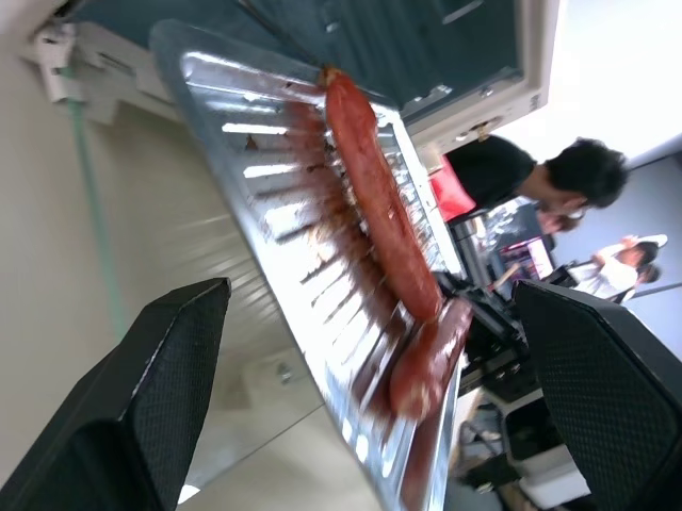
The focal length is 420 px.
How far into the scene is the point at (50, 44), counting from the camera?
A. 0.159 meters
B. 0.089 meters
A.
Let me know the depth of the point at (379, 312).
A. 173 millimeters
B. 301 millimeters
A.
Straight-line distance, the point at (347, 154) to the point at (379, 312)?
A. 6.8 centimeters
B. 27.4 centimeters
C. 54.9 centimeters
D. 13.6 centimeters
A.
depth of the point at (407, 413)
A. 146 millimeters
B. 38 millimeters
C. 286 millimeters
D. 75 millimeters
A.
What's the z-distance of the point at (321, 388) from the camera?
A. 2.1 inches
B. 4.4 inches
B.
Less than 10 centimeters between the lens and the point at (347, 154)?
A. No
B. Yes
A.
